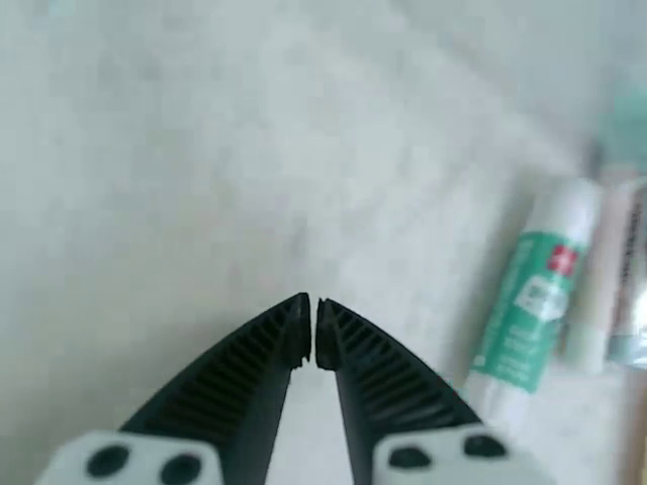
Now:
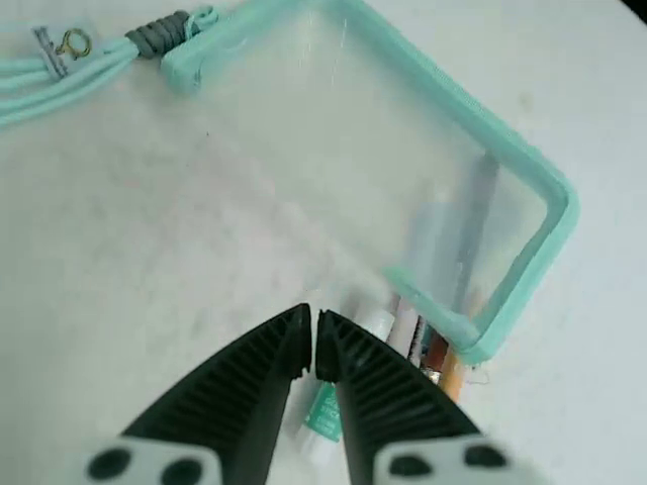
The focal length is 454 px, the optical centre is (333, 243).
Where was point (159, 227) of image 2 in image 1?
[235, 97]
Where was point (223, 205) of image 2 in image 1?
[324, 64]
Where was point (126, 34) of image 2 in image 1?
out of view
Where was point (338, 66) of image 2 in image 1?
out of view
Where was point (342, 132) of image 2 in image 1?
out of view
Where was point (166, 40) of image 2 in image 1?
out of view
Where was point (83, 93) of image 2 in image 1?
out of view
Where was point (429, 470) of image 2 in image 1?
on the gripper
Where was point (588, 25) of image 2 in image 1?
out of view
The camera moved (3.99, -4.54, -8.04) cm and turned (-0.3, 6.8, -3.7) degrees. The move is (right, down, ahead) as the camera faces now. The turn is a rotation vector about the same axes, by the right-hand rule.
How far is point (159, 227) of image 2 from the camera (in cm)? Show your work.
Same point in image 1: (235, 97)
Lens distortion: small
Without the rotation = (235, 97) rotated by (0.3, -6.8, 3.7) degrees = (187, 82)
Parallax in y = 82 - 227 = -145 px
Pixels from centre = 82 - 243 = -161 px
Depth = (focal length × move down - pixels from centre × move ahead) / parallax = (454 × (-4.54) - (-161) × (-8.04)) / (-145) = (-2061.16 - 1294.44) / (-145) = -3355.6 / (-145) = 23.1 cm
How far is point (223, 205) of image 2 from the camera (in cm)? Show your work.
Same point in image 1: (324, 64)
Lens distortion: small
Without the rotation = (324, 64) rotated by (0.3, -6.8, 3.7) degrees = (282, 58)
Parallax in y = 58 - 205 = -147 px
Pixels from centre = 58 - 243 = -185 px
Depth = (focal length × move down - pixels from centre × move ahead) / parallax = (454 × (-4.54) - (-185) × (-8.04)) / (-147) = (-2061.16 - 1487.4) / (-147) = -3548.56 / (-147) = 24.1 cm
